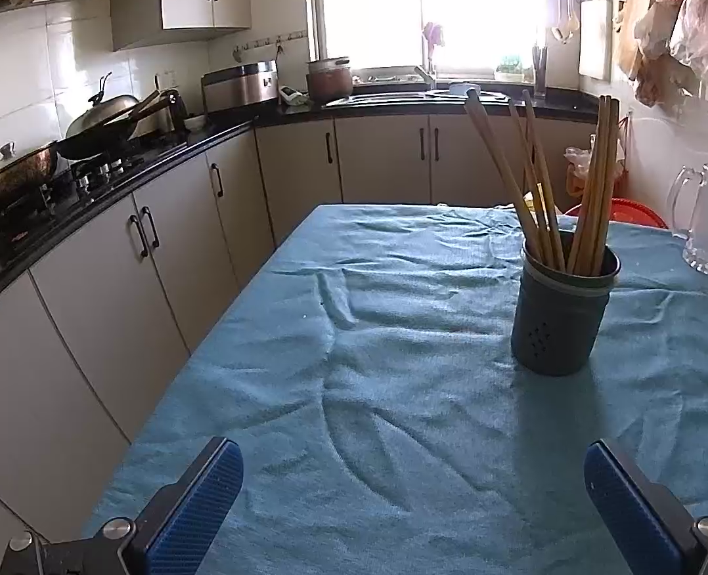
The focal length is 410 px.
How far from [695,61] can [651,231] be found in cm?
38.4

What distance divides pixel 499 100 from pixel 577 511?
5.093ft

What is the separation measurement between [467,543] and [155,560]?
200 millimetres

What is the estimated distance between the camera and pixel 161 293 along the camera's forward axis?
1.142 metres

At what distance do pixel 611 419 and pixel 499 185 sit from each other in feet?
4.495

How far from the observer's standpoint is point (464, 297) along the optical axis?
420mm

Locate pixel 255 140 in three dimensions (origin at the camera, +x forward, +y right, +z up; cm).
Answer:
(162.0, -43.3, 63.0)

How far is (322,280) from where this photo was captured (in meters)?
0.474

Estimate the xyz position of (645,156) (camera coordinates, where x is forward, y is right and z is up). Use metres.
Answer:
(0.956, 0.870, 0.432)

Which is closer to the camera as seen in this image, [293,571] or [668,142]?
[293,571]

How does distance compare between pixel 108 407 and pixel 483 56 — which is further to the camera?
pixel 483 56

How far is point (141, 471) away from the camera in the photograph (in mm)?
264

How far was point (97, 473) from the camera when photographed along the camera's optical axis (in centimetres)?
82.7

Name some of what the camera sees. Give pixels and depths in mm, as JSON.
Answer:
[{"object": "utensil holder", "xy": [564, 317], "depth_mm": 274}, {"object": "table", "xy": [418, 412], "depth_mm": 296}]

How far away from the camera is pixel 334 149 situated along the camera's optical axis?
1573 mm

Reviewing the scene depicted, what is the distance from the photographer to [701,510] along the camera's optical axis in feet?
0.554

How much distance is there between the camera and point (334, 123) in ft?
4.974

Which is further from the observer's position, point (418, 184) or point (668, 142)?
point (418, 184)
